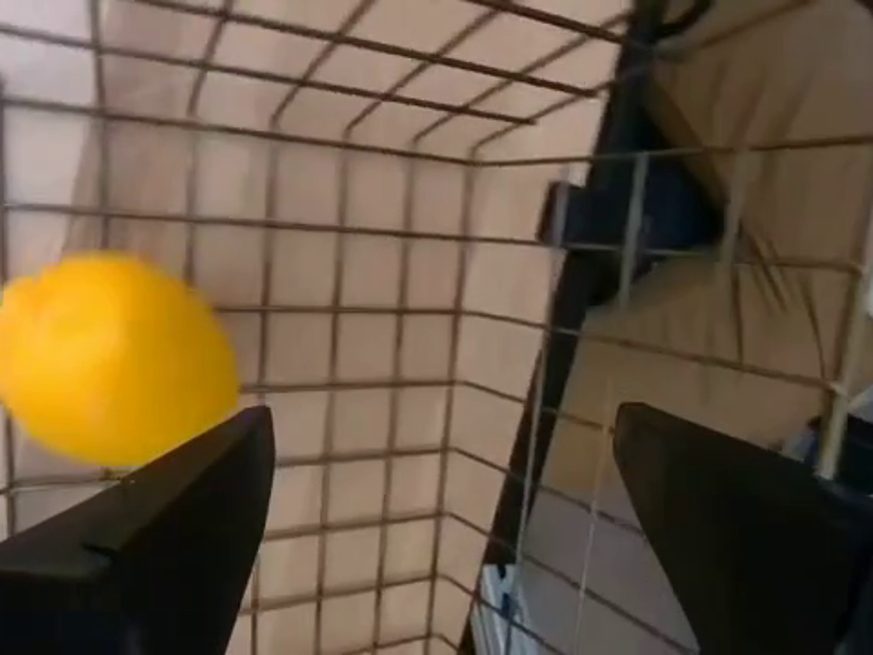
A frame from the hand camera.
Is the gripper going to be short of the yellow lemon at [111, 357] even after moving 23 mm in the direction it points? Yes
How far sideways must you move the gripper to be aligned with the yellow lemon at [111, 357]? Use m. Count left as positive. +0.076
